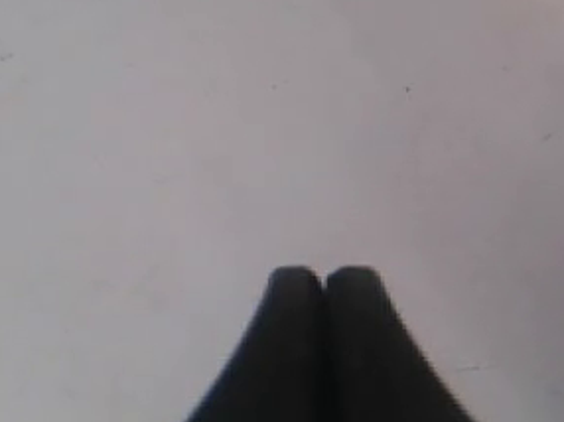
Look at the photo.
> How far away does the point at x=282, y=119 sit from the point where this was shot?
0.281 meters.
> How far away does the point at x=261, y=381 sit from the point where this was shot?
0.091 meters.
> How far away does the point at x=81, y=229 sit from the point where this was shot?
0.277 meters.
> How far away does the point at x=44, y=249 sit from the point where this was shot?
0.276 meters.
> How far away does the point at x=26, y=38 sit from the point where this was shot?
0.288 meters.
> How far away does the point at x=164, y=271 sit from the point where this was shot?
0.274 meters.
